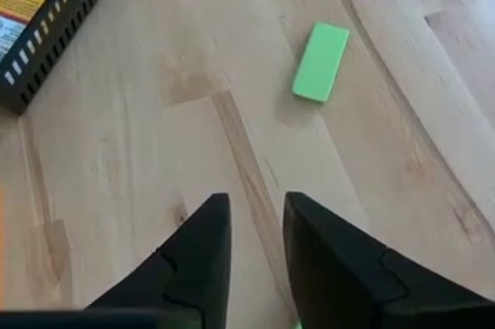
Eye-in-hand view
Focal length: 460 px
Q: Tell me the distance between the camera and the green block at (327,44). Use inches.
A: 10.6
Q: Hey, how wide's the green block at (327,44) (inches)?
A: 0.8
